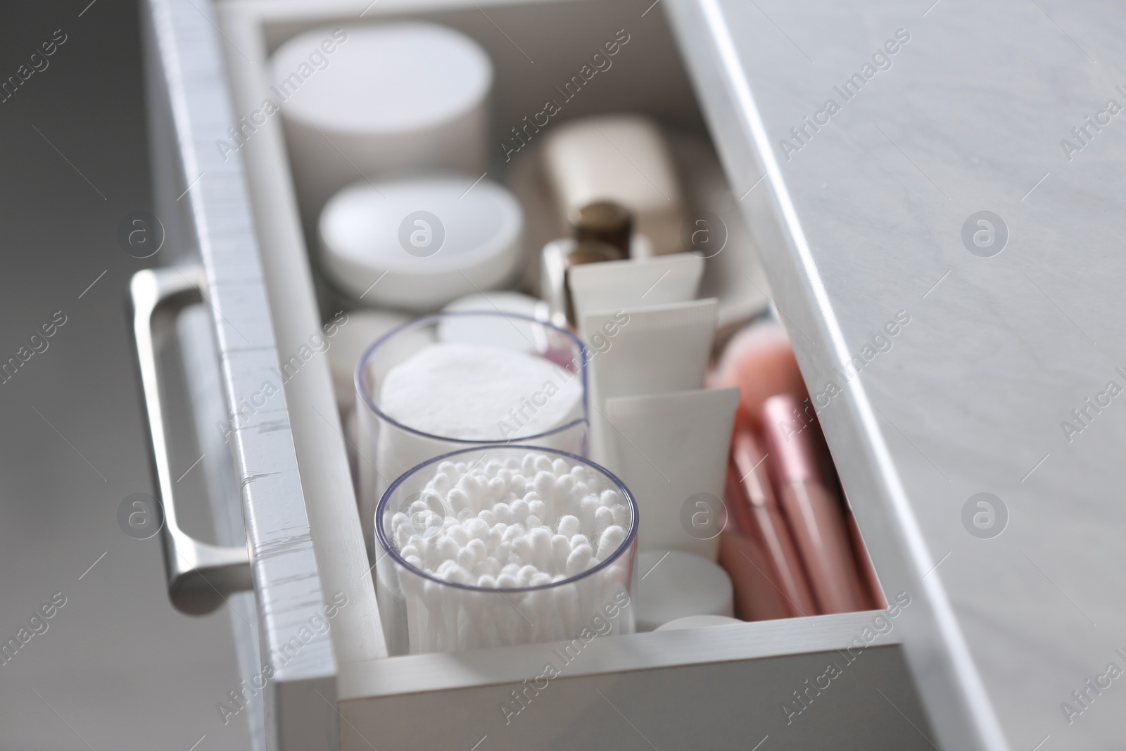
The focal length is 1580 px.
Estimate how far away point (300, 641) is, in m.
0.363
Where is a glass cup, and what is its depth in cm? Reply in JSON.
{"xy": [470, 550], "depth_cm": 38.5}
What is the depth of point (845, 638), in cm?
38.7
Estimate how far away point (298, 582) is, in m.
0.374
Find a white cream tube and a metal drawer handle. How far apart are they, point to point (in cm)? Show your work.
White cream tube: at (673, 465), depth: about 46.6 cm
Metal drawer handle: at (180, 550), depth: about 45.3 cm
Gap in the image plane: about 14.5 cm
Depth gap = 46.6 - 45.3 = 1.3 cm
Straight-line distance = sqrt(gap in the image plane^2 + depth gap^2) = sqrt(14.5^2 + 1.3^2) = 14.6 cm
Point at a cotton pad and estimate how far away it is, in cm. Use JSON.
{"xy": [478, 393], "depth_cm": 46.1}
